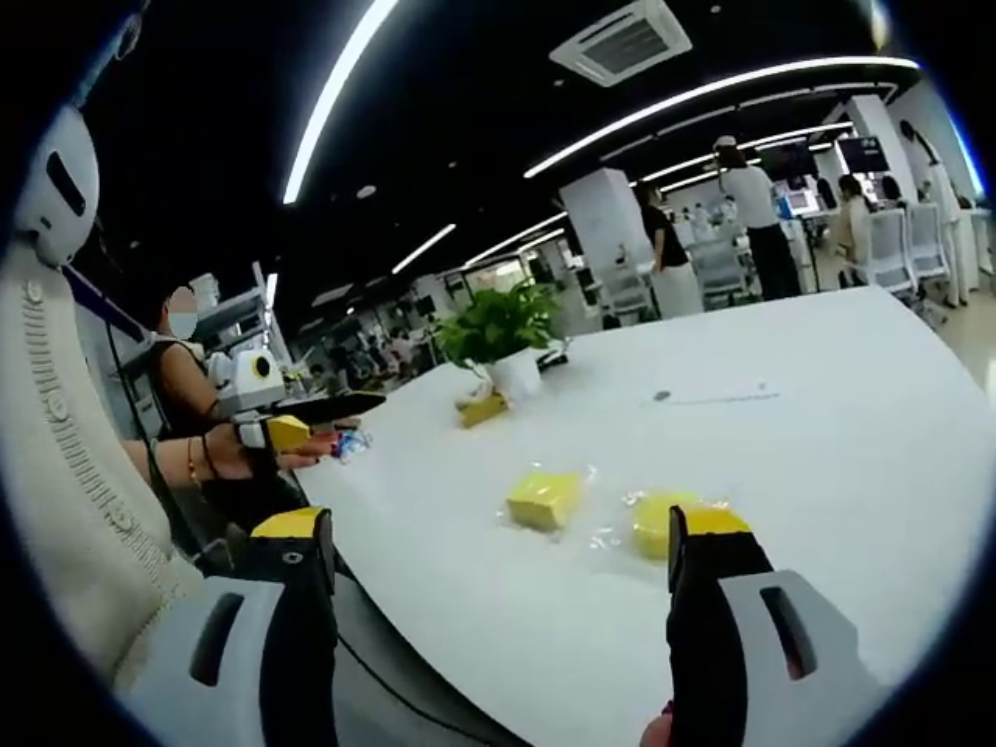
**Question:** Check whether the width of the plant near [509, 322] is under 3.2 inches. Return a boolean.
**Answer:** false

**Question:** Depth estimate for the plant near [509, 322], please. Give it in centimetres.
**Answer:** 88.8

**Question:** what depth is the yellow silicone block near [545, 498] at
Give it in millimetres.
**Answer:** 403

